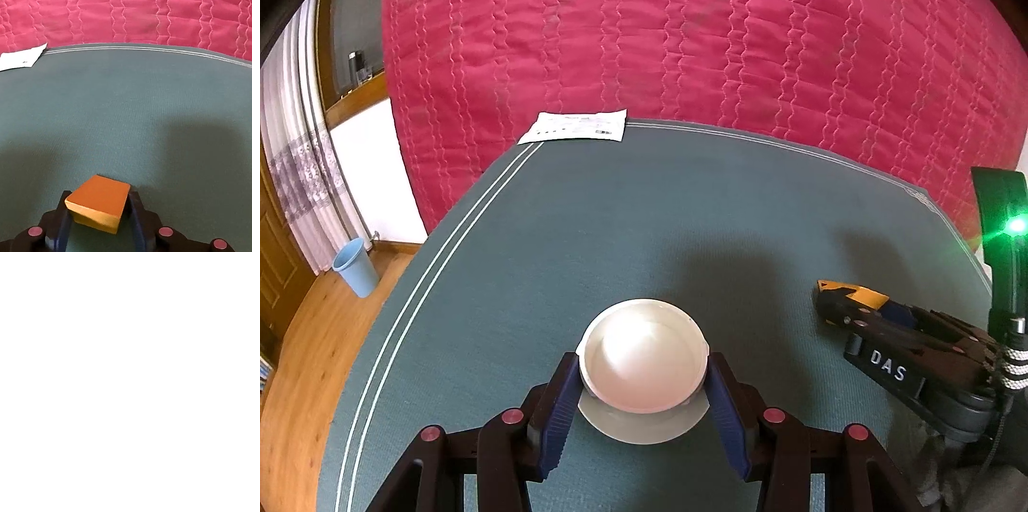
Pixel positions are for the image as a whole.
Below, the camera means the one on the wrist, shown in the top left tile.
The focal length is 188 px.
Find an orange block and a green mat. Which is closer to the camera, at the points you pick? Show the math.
Orange block: at (99, 203), depth ≈ 10.3 cm
Green mat: at (128, 111), depth ≈ 19.7 cm
Depths: 10.3 < 19.7
Answer: orange block
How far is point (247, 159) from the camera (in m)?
0.137
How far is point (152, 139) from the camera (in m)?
0.168
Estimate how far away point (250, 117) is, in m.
0.172
